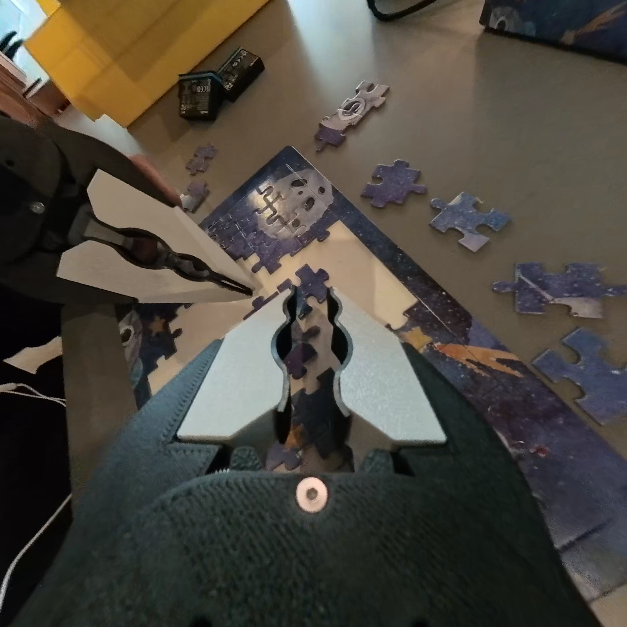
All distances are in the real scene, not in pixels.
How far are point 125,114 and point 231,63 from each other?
0.167 meters

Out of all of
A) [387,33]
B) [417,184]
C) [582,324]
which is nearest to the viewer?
[582,324]

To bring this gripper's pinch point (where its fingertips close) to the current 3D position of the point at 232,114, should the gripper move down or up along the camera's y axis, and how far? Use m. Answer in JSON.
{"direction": "up", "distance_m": 0.193}

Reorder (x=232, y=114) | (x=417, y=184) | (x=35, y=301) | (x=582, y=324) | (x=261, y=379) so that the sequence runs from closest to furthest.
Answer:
1. (x=261, y=379)
2. (x=582, y=324)
3. (x=417, y=184)
4. (x=232, y=114)
5. (x=35, y=301)

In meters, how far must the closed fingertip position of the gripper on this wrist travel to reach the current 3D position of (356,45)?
0.245

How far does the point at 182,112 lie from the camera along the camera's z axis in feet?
0.955

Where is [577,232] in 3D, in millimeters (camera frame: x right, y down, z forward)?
(132, -41, 131)

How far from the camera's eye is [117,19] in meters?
0.273

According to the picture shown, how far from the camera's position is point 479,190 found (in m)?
0.155

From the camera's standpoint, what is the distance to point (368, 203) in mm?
181

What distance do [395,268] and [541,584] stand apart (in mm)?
137

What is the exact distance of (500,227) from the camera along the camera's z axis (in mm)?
145

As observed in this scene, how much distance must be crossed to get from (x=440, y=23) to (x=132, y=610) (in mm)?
344

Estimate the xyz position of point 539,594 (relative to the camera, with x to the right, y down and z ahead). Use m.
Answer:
(0.034, 0.042, 0.039)

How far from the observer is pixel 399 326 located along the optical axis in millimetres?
148

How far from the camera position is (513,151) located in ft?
0.510

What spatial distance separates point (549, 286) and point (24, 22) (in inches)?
188.13

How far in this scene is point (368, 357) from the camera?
8.8 centimetres

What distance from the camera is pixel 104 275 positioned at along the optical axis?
146 mm

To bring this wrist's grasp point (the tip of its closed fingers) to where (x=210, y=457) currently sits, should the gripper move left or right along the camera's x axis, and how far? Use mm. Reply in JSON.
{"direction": "left", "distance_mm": 23}

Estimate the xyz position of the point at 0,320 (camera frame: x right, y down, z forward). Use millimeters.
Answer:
(-345, 8, 290)

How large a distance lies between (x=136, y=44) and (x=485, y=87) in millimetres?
367

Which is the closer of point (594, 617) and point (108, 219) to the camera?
point (594, 617)

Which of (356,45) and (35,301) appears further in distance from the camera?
(35,301)

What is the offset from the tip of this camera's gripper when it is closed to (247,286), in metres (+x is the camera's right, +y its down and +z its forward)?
(-0.042, -0.003, 0.015)

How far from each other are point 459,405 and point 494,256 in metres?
0.106

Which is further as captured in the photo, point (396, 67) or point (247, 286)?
point (396, 67)
